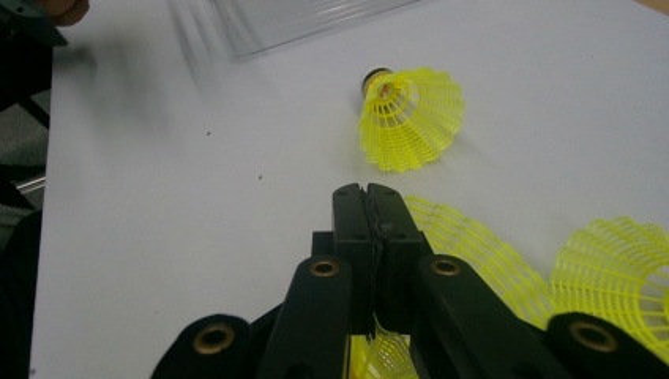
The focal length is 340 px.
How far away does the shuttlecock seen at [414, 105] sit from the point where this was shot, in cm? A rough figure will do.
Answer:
roughly 23 cm
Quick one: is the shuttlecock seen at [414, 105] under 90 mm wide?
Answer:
yes
